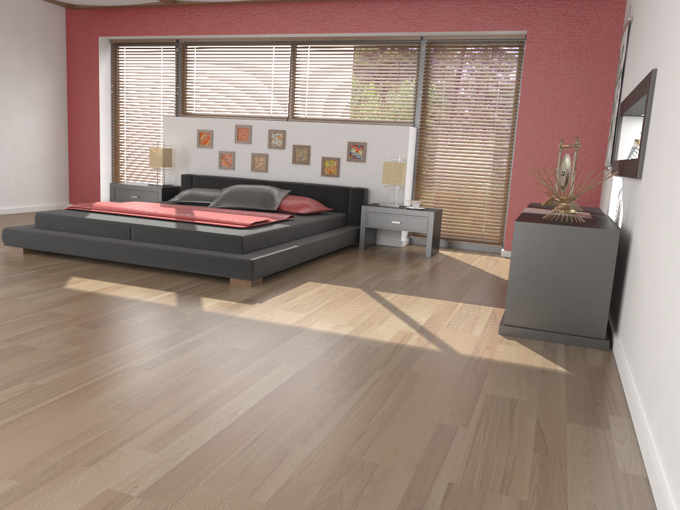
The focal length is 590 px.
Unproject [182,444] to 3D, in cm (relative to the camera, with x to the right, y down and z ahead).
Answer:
(-48, 58, 179)

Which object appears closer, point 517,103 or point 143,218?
point 143,218

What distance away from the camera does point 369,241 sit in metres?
5.80

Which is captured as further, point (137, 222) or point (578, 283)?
point (137, 222)

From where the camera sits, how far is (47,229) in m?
4.57

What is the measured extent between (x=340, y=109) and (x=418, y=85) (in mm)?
858

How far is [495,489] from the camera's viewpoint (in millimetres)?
1642

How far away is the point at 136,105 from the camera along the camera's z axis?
7.18 m

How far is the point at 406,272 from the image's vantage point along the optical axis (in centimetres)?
466

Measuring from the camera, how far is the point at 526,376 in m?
2.53

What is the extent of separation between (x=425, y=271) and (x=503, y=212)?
5.00 feet

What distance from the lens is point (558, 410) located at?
2.20 metres

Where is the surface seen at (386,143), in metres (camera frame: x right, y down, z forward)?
(0.47, -1.11, 5.88)

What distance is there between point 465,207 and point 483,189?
0.26 m

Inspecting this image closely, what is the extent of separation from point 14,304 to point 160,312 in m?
0.78

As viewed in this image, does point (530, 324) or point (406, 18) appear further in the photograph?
point (406, 18)

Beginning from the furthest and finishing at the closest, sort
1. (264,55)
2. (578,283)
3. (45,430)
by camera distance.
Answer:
1. (264,55)
2. (578,283)
3. (45,430)

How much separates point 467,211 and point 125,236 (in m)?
3.32

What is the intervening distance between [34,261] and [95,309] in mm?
1424

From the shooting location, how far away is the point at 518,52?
5.63 metres

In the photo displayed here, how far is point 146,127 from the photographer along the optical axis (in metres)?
7.25

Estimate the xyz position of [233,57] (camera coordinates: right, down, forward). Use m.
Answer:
(-1.20, -2.23, 6.64)

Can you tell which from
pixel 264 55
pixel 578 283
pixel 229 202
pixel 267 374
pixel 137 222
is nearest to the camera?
pixel 267 374
